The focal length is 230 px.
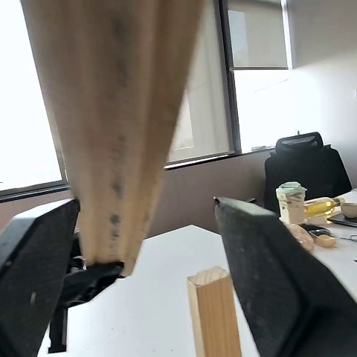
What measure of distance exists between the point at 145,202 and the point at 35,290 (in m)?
0.062

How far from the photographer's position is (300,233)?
0.684 meters

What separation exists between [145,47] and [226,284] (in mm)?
186

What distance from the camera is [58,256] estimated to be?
75mm

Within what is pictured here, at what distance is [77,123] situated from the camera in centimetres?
8.2

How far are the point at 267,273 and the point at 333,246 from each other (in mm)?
726

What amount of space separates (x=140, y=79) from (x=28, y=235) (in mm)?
61

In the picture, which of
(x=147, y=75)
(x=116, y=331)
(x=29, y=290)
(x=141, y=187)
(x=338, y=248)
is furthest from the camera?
(x=338, y=248)

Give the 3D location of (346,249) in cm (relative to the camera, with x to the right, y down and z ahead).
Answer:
(43.8, 18.8, 63.7)

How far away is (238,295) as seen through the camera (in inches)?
3.35

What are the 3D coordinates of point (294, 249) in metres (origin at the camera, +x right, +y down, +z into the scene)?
(0.032, 0.020, 0.066)

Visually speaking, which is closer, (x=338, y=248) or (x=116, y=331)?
(x=116, y=331)

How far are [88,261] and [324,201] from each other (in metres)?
0.965

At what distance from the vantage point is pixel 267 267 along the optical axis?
2.65 inches

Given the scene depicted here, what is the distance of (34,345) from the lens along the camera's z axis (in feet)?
0.192

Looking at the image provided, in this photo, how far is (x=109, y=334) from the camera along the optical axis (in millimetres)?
408

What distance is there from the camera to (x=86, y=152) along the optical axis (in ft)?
0.289

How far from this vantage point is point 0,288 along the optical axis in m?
0.047

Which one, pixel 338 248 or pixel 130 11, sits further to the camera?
pixel 338 248

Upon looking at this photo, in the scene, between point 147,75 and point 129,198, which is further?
point 129,198

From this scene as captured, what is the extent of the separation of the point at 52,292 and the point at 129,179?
0.171ft

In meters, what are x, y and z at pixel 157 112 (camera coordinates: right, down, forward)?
(-0.008, -0.025, 0.086)

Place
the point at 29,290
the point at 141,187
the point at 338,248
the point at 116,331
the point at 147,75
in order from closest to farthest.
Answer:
1. the point at 29,290
2. the point at 147,75
3. the point at 141,187
4. the point at 116,331
5. the point at 338,248
